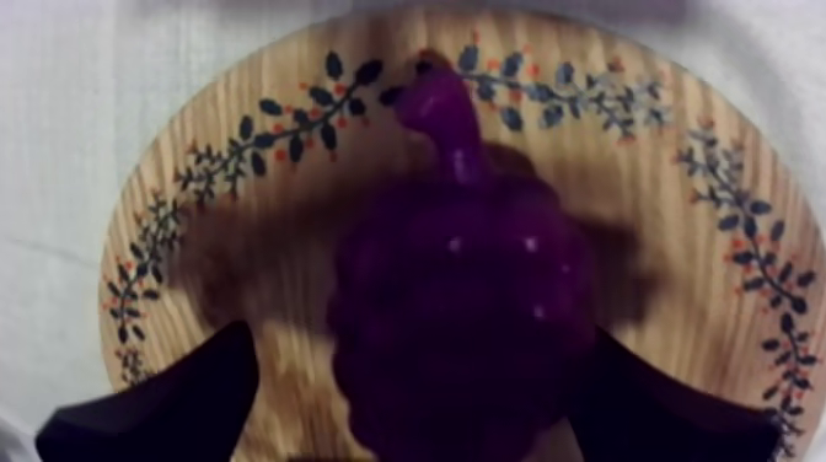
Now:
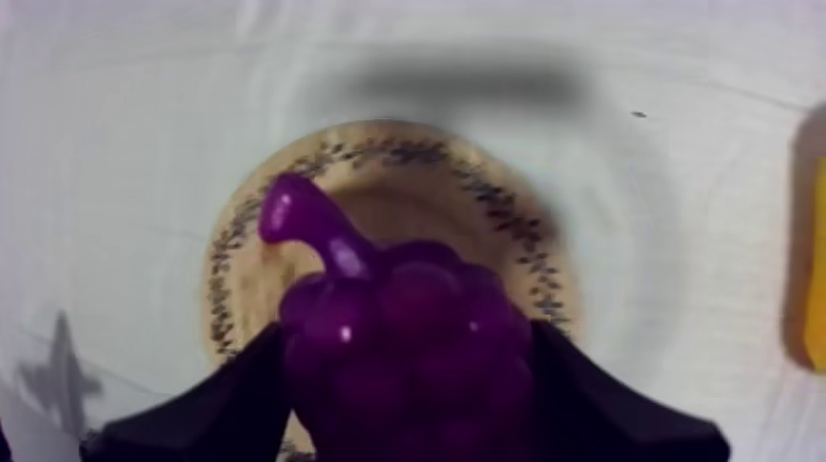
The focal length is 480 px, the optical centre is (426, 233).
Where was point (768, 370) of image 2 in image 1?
out of view
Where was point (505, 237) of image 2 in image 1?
[752, 303]
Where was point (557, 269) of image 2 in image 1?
[814, 356]
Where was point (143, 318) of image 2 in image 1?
[38, 383]
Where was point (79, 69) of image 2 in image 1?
out of view
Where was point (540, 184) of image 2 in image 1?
[813, 192]
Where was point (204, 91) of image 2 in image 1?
out of view
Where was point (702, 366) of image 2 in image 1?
out of view
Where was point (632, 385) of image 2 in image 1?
out of view
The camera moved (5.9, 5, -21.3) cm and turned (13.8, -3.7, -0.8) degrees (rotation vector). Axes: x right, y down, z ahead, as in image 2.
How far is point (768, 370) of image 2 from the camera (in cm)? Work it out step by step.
In image 1: out of view, so can't triangulate
Depth by eye: about 30.2 cm
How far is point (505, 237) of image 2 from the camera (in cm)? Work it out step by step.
In image 1: (752, 303)
Lens distortion: too large to triangulate
Depth by eye: about 32.4 cm
